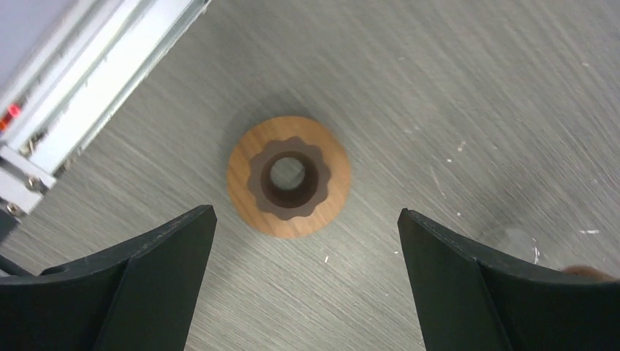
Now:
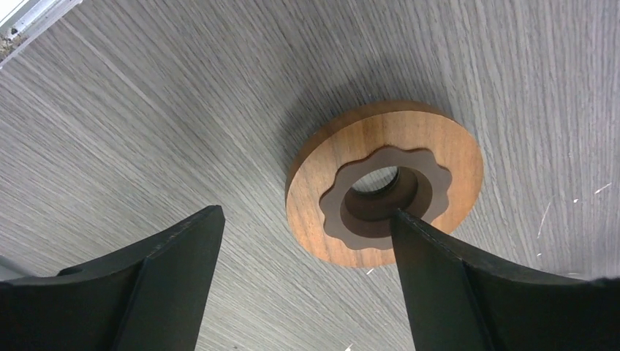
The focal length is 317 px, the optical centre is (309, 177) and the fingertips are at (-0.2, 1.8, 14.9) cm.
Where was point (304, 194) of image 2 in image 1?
[236, 183]
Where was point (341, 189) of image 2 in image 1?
[256, 174]
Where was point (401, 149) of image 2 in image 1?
[282, 140]
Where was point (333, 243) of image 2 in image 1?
[269, 218]
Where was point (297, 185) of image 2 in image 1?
[229, 177]
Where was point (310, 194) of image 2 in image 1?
[240, 182]
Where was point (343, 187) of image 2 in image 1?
[257, 172]
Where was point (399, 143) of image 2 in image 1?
[279, 138]
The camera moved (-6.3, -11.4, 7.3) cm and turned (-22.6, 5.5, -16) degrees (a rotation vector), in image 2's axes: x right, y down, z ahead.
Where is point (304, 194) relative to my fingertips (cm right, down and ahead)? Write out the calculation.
Match in image 1: (236, 183)
Lens distortion: small
With the camera's turn undone = (236, 183) rotated by (22.6, -5.5, 16) degrees = (215, 23)
Shift in y = 23 − 194 = -171 px
Pixels from centre = 23 − 177 = -154 px
Depth = (focal length × move down − pixels from centre × move ahead) / shift = (317 × (-11.4) − (-154) × 7.3) / (-171) = (-3613.8 − (-1124.2)) / (-171) = -2489.6 / (-171) = 14.6 cm
Right of the camera = (x − centre x) × depth / focal length = (304 − 309) × 14.6 / 317 = -0.2 cm
Down from the camera = (y − centre y) × depth / focal length = (194 − 177) × 14.6 / 317 = 0.8 cm
Offset = (right, down, depth) − fingertips = (-0.2, 0.8, 14.6) − (-0.2, 1.8, 14.9) = (0.0, -1.0, -0.3) cm
Between the fingers? maybe
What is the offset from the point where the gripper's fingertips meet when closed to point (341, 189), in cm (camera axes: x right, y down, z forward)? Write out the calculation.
Match in image 1: (256, 174)
Lens distortion: small
With the camera's turn undone = (256, 174) rotated by (22.6, -5.5, 16) degrees = (239, 20)
Shift in y = 20 − 189 = -169 px
Pixels from centre = 20 − 177 = -157 px
Depth = (focal length × move down − pixels from centre × move ahead) / shift = (317 × (-11.4) − (-157) × 7.3) / (-169) = (-3613.8 − (-1146.1)) / (-169) = -2467.7 / (-169) = 14.6 cm
Right of the camera = (x − centre x) × depth / focal length = (341 − 309) × 14.6 / 317 = 1.5 cm
Down from the camera = (y − centre y) × depth / focal length = (189 − 177) × 14.6 / 317 = 0.6 cm
Offset = (right, down, depth) − fingertips = (1.5, 0.6, 14.6) − (-0.2, 1.8, 14.9) = (1.7, -1.2, -0.3) cm
Between the fingers? maybe
